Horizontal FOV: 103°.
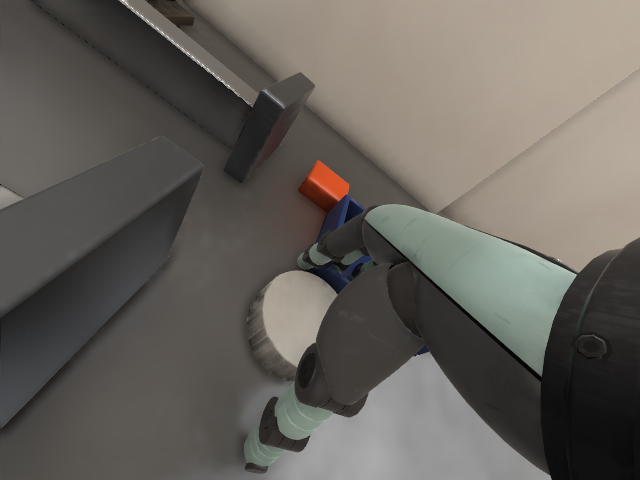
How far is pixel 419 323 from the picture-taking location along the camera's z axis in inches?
2.59

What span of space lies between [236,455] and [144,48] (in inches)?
11.55

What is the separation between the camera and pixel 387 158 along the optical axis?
0.456 metres

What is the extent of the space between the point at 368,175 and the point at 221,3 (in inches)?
12.88

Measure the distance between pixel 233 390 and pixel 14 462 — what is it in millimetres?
77

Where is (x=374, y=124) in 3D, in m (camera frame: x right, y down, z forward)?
(0.090, -0.192, 0.426)

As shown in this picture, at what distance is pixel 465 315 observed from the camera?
54 millimetres

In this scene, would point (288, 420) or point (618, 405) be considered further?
point (288, 420)

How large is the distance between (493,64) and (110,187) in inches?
18.07

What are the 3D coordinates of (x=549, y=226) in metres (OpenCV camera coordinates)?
(0.465, -0.027, 0.520)

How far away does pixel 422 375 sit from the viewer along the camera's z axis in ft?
0.754

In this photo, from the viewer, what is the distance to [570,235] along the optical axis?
52.3cm

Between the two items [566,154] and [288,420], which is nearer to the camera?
[288,420]

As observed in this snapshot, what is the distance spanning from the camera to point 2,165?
0.134 meters

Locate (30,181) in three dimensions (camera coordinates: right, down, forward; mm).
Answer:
(-154, -31, 137)

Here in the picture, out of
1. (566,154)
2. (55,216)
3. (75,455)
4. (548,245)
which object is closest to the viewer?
(55,216)

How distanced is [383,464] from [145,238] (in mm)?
190

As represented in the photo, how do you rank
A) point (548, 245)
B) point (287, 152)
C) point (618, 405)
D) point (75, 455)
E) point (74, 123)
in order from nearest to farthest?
point (618, 405) < point (75, 455) < point (74, 123) < point (287, 152) < point (548, 245)

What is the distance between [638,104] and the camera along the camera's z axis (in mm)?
378

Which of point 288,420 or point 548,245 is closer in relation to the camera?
point 288,420

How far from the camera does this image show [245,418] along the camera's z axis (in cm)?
13.4

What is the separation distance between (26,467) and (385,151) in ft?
1.578

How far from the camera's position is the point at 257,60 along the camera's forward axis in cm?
40.5
